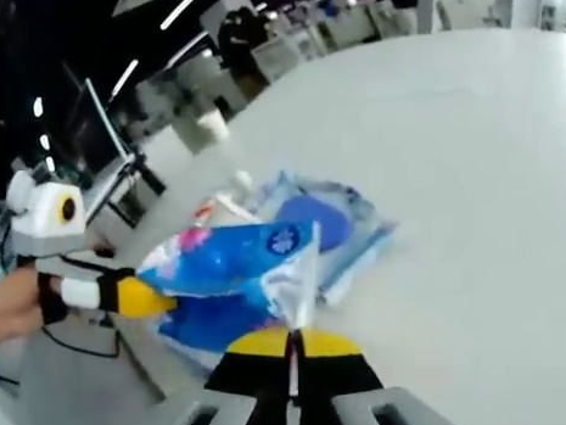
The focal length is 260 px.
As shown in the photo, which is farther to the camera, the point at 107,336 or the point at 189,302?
the point at 107,336

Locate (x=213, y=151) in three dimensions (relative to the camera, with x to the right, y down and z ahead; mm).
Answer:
(-200, -175, 709)

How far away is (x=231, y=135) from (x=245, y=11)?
2912mm

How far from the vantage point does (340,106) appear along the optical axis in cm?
50.4

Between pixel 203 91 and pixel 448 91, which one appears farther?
pixel 203 91

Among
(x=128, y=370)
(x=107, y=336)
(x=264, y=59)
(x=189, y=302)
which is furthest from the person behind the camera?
(x=264, y=59)

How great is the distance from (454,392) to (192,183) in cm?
63.1

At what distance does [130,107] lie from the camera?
406.1 cm

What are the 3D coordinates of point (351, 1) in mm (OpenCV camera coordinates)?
(832, -2664, 2360)

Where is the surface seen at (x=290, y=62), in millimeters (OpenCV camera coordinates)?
(70, -1646, 2493)

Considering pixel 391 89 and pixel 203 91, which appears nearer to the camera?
pixel 391 89

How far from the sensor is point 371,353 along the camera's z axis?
16.9 centimetres

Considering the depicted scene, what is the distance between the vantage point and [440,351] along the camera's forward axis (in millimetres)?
141

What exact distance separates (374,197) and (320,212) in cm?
6.4

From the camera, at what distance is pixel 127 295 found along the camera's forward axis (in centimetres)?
16.0

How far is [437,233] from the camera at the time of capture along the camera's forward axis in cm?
20.9

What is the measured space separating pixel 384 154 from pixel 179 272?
0.29 metres

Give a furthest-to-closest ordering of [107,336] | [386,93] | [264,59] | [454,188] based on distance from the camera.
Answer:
[264,59] > [386,93] > [107,336] > [454,188]

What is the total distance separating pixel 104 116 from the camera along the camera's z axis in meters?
0.48

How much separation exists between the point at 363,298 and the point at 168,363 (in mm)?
241

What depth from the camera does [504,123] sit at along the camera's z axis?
242mm

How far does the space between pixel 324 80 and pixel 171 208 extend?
0.56 meters

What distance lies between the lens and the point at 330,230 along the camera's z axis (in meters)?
0.27
